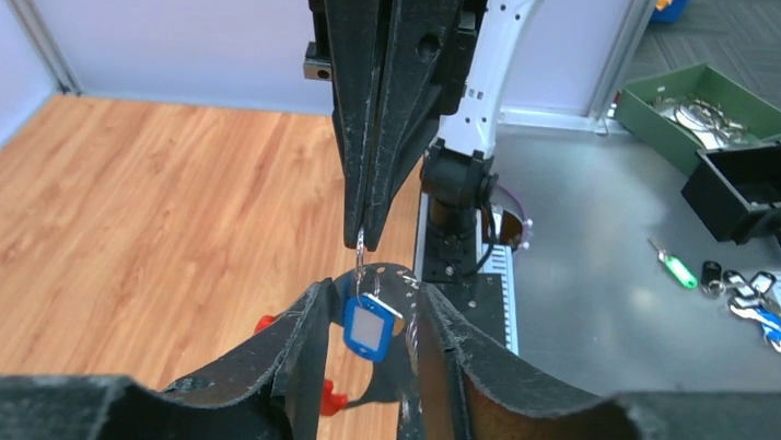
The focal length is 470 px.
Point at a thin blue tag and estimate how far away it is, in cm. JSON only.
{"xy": [369, 314], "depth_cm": 19.7}
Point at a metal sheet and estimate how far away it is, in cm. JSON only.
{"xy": [620, 331], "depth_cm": 57.2}
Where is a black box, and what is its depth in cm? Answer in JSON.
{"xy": [758, 209], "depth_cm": 60.0}
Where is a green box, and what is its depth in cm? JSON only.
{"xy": [697, 81], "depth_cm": 85.0}
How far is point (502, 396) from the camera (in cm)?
6.6
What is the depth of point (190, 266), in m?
0.633
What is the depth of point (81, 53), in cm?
88.8
